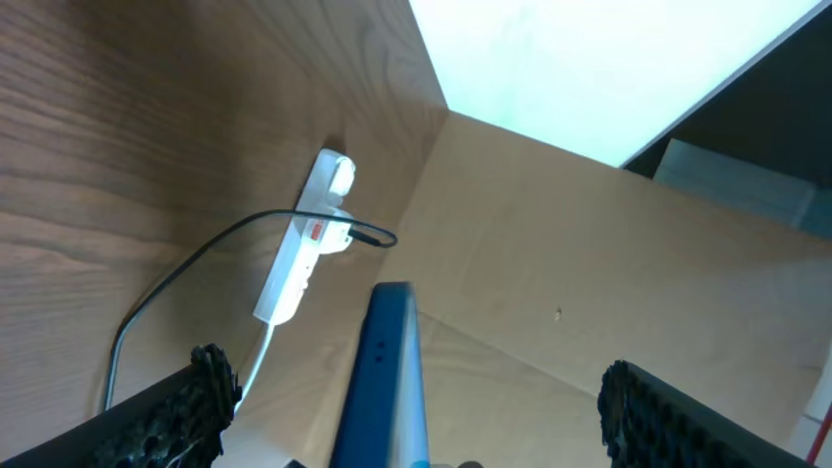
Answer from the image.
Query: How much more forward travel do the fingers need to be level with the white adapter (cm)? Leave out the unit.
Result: 32.7
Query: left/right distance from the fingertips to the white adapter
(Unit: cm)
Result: 10.9 to the left
